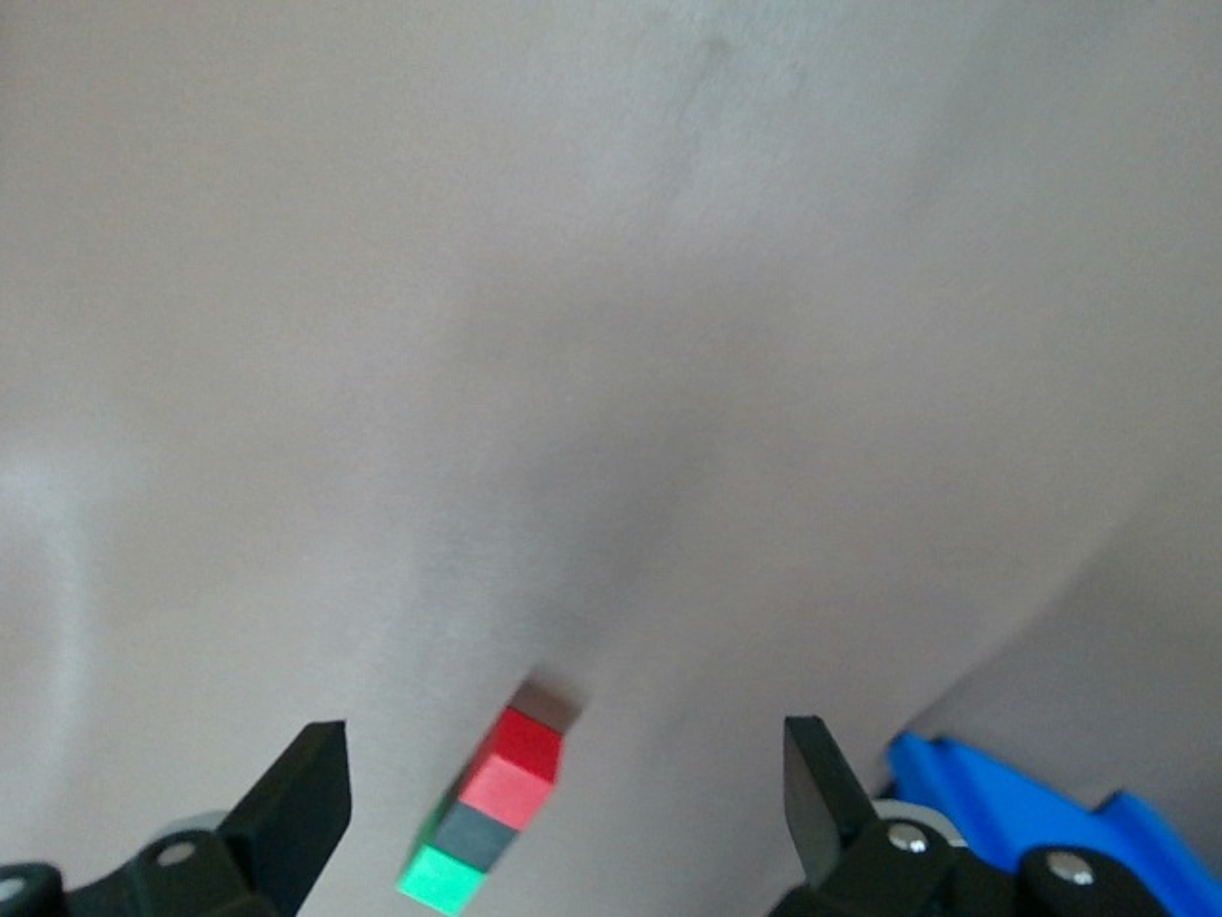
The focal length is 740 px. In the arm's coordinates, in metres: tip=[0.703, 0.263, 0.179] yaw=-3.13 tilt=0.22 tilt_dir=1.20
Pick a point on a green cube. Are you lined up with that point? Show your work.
Green cube: at (443, 883)
Going straight down, the gripper lands at: (619, 465)
Gap right in the image ≈ -0.090 m
Gap up in the image ≈ -0.213 m
Image right, in the arm's axes = (cos(yaw), sin(yaw)) = (cos(-3.13), sin(-3.13)) = (-1.000, -0.012)
Image up, in the arm's axes = (-sin(yaw), cos(yaw)) = (0.012, -1.000)
Move = gap right × image right + gap up × image up = -0.090 × (-1.000, -0.012) + (-0.213) × (0.012, -1.000) = (0.087, 0.214) m
New position = tip + move = (0.703, 0.263) + (0.087, 0.214) = (0.790, 0.477) m
Distance to move = √(0.087² + 0.214²) = 0.231 m
Lined up (within 0.02 m)? 0.231 ≥ 0.02, so no
